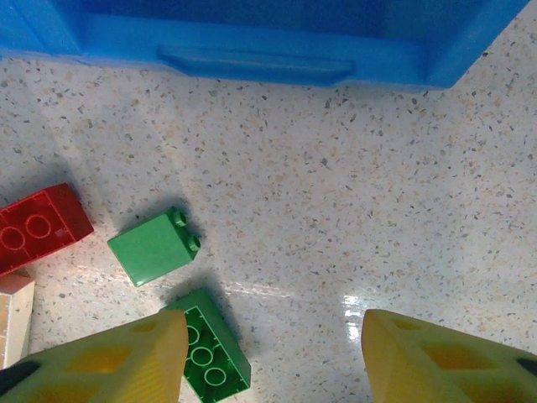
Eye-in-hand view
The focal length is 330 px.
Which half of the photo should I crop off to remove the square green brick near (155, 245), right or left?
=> Left
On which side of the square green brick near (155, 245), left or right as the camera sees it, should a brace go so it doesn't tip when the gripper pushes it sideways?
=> Left
